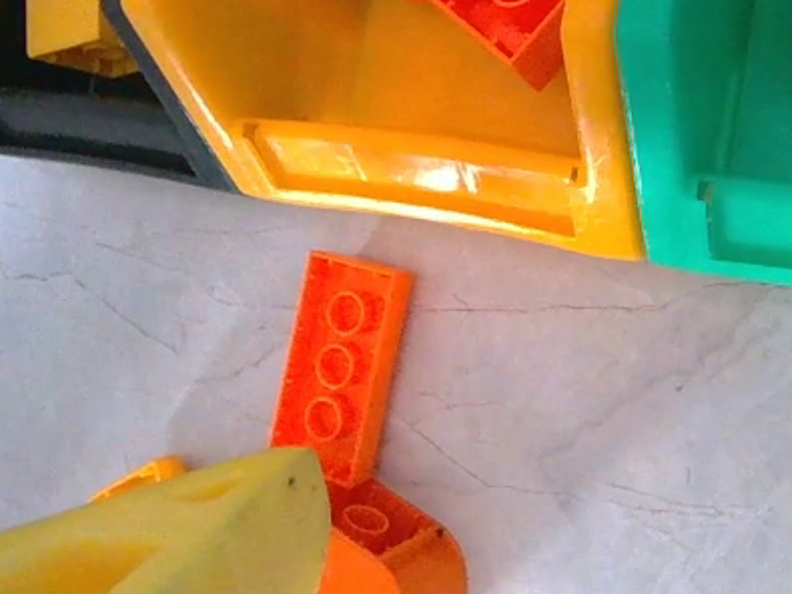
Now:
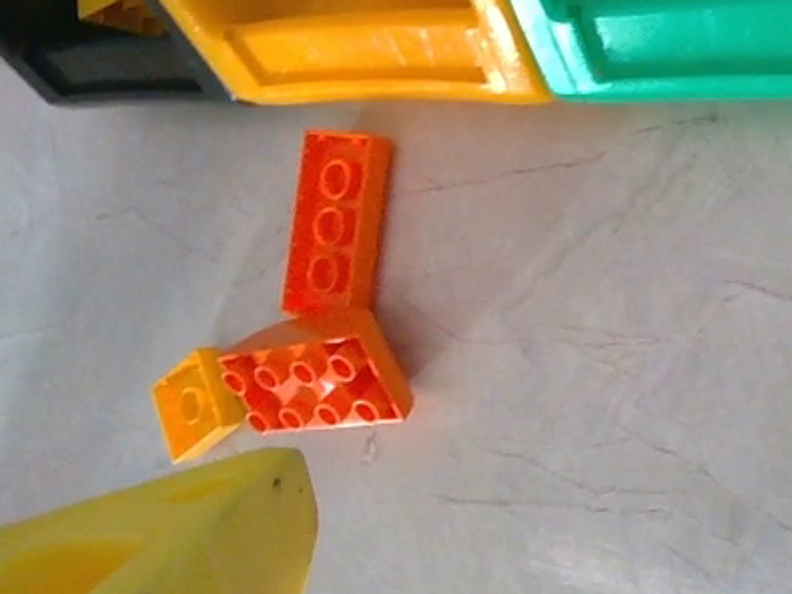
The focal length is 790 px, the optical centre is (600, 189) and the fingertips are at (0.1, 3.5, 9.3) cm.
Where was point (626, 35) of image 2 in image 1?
[755, 218]
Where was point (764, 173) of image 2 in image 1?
out of view
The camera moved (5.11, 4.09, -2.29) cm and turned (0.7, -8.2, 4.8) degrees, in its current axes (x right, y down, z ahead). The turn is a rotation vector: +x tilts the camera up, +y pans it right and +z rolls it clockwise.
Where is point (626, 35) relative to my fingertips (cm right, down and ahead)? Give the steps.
Match in image 1: (755, 218)
Lens distortion: small
Without the rotation = (755, 218) rotated by (-0.7, 8.2, -4.8) degrees = (879, 211)
Shift in x = 879 - 626 = 253 px
Pixels from centre = 879 - 600 = 279 px
Depth = (focal length * move right - pixels from centre * move ahead) / shift = (790 * 5.11 - 279 * (-2.29)) / 253 = (4036.9 - (-638.91)) / 253 = 4675.81 / 253 = 18.5 cm
Right of the camera = (x - centre x) * depth / focal length = (626 - 600) * 18.5 / 790 = 0.6 cm
Down from the camera = (y - centre y) * depth / focal length = (35 - 189) * 18.5 / 790 = -3.6 cm
Offset = (right, down, depth) - fingertips = (0.6, -3.6, 18.5) - (0.1, 3.5, 9.3) = (0.5, -7.1, 9.2) cm
Between the fingers? no
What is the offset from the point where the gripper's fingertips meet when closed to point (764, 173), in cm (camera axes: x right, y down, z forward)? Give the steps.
Match in image 1: out of view, so can't triangulate
Estimated depth ~ 20.9 cm
Right of the camera = (x - centre x) * depth / focal length = (764 - 600) * 20.9 / 790 = 4.3 cm
Down from the camera = (y - centre y) * depth / focal length = (173 - 189) * 20.9 / 790 = -0.4 cm
Offset = (right, down, depth) - fingertips = (4.3, -0.4, 20.9) - (0.1, 3.5, 9.3) = (4.2, -3.9, 11.6) cm
Between the fingers? no
